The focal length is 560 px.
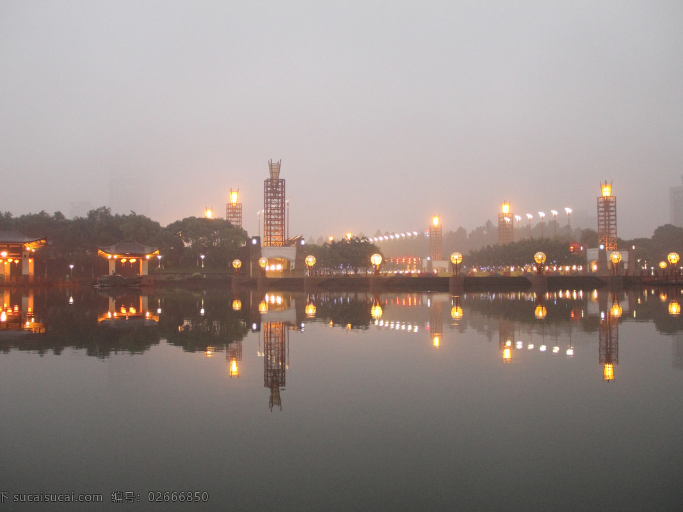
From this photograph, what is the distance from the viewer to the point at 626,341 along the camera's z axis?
12604 mm

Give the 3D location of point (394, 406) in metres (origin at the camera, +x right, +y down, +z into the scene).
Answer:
(0.68, 1.93, 7.15)

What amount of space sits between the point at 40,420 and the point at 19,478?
1.68 metres

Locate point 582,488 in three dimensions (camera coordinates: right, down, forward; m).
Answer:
(2.05, 1.98, 4.75)

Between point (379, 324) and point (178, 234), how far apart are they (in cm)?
5277

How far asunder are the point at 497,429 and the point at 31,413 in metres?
5.56

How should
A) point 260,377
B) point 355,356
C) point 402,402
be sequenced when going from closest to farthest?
point 402,402 < point 260,377 < point 355,356

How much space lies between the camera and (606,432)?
6.01 meters

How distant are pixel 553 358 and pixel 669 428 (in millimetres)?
4084

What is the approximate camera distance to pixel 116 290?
128ft

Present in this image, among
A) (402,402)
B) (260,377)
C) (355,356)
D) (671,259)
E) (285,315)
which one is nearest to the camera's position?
(402,402)

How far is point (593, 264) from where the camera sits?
191 ft

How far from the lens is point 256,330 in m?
14.7

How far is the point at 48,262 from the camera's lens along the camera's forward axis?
190 feet

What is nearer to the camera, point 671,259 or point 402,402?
point 402,402

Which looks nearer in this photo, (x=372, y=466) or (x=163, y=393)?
(x=372, y=466)

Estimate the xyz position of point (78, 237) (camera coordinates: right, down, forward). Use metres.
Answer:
(-27.77, -1.92, 58.45)

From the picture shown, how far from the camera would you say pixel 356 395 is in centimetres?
771

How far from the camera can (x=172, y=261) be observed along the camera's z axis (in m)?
64.1

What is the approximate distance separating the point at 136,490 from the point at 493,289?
120ft

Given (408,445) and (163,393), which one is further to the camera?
(163,393)

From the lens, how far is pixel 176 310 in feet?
71.9

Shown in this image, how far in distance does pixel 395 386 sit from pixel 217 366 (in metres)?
3.29
